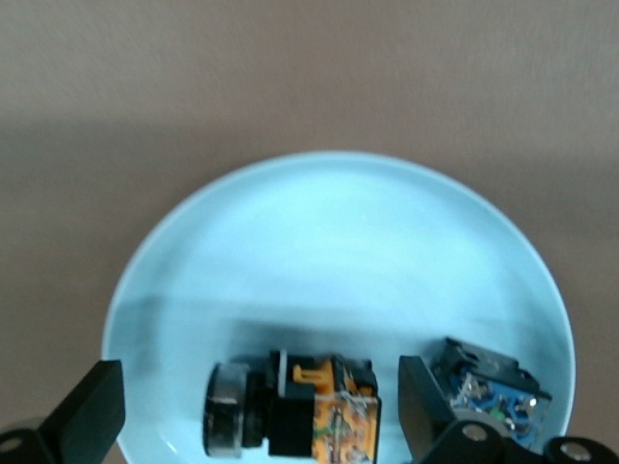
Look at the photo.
The gripper backs away from the blue-and-green switch at x=489, y=390 by moving to the left.
The correct sideways move for the gripper to avoid the orange switch at x=296, y=414 is to the left.
Gripper direction (vertical, image) to get away from the blue-and-green switch at x=489, y=390: up.
